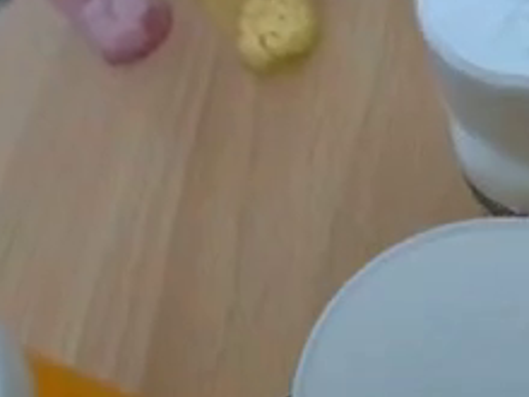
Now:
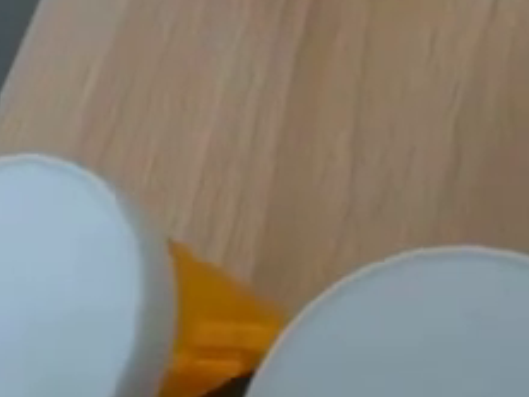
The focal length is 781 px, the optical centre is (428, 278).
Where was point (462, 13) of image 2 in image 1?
[338, 127]
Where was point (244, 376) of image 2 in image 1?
on the gripper
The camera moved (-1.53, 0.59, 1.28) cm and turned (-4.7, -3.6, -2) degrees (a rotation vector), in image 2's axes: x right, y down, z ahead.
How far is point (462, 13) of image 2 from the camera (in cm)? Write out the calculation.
Same point in image 1: (338, 127)
Lens distortion: small
Corrected for the turn = (338, 127) rotated by (4.7, 3.6, 2) degrees = (393, 58)
Parallax in x = 393 - 462 = -69 px
Pixels from centre = 393 - 428 = -35 px
Depth = (focal length * move right - pixels from centre * move ahead) / parallax = (781 * (-1.53) - (-35) * 1.28) / (-69) = (-1194.93 - (-44.8)) / (-69) = -1150.13 / (-69) = 16.7 cm
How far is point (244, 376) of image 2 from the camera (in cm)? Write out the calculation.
Same point in image 1: it moves with the camera, so can't triangulate
Estimated depth: about 10.3 cm
